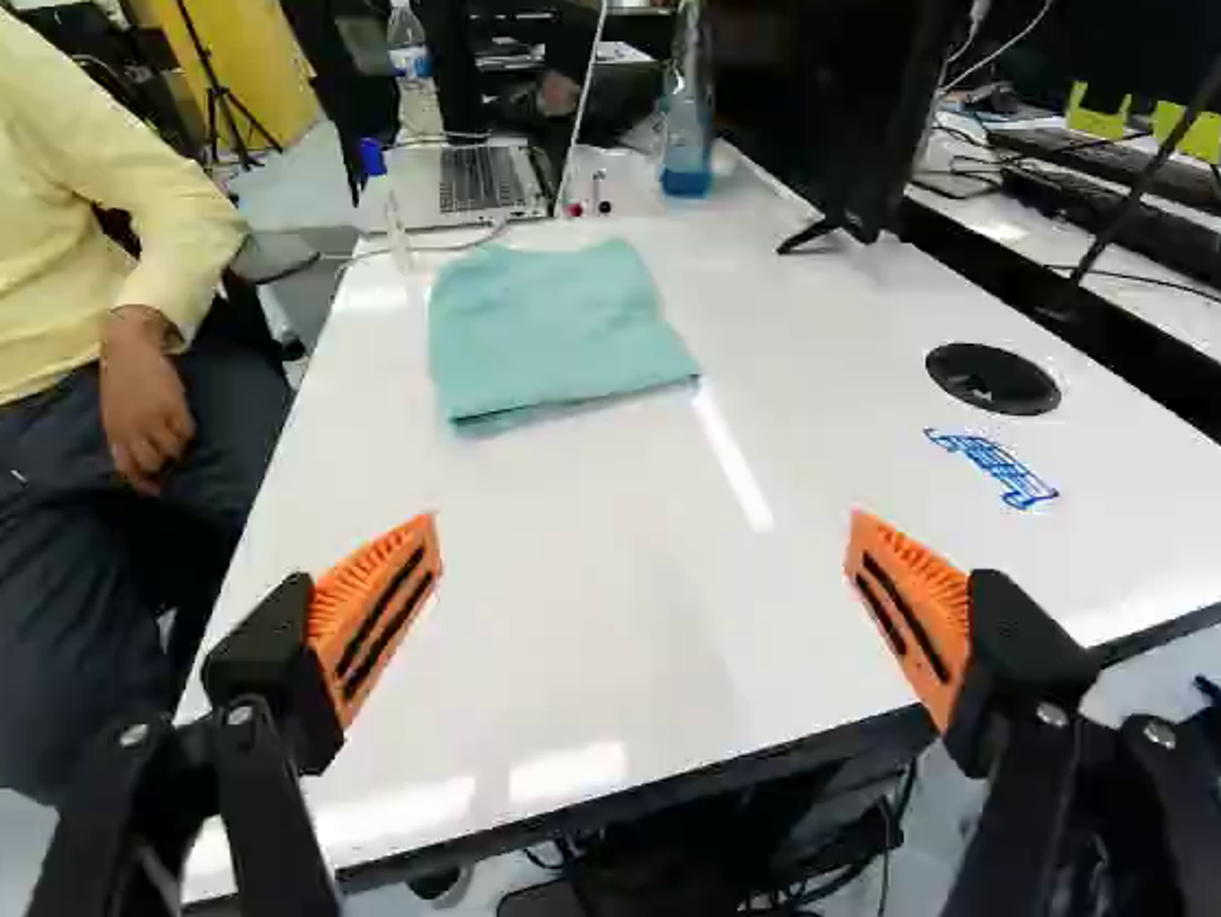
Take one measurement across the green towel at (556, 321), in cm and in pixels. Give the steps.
Actual size: about 19.3 cm
Edges: (429, 356), (657, 294)
Apparent size = sqrt((657 - 429)^2 + (356 - 294)^2) = 236 px
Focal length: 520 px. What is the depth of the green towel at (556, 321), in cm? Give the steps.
Depth = focal length * actual size / apparent size = 520 * 19.3 / 236 = 42.5 cm
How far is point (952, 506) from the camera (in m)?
0.290
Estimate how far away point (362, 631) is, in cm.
13.5
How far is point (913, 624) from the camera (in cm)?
13.8
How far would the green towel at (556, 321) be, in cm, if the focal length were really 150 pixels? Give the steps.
Depth = focal length * actual size / apparent size = 150 * 19.3 / 236 = 12.3 cm
